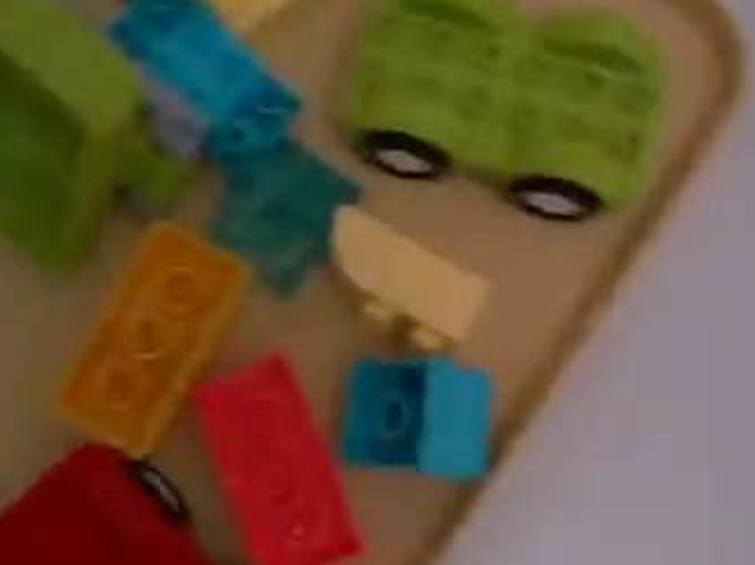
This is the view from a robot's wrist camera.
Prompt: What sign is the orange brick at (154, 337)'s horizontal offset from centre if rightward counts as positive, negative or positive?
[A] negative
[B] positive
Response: A

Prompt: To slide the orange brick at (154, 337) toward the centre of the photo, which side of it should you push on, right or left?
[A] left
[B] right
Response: A

